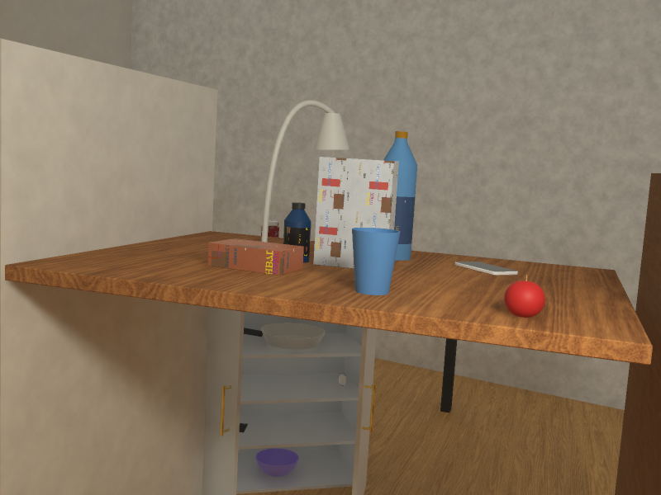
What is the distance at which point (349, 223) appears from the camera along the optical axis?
1.564 metres

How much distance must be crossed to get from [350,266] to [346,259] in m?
0.017

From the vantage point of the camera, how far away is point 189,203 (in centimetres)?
201.3

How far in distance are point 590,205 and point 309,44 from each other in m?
1.929

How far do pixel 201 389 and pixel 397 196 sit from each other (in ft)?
2.991

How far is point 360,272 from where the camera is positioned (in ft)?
4.187

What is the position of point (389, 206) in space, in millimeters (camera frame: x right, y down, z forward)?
(126, -87, 1536)

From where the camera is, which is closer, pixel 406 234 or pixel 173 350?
pixel 406 234

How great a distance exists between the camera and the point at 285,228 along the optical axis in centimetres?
161.4

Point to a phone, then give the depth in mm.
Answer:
(486, 268), 1637 mm

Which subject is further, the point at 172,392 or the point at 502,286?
the point at 172,392

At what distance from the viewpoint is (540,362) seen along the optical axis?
3.846 metres

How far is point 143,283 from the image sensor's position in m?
1.271

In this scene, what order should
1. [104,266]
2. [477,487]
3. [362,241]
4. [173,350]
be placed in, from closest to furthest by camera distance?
[362,241]
[104,266]
[173,350]
[477,487]

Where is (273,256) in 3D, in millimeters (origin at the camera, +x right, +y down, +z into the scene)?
(-112, 17, 1427)

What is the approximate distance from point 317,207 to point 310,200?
2919 mm

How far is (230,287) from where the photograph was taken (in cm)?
126.9

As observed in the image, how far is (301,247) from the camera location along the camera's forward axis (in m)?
1.506

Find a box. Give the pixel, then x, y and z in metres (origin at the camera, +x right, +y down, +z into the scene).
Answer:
(255, 256), at (-0.150, 0.017, 1.444)
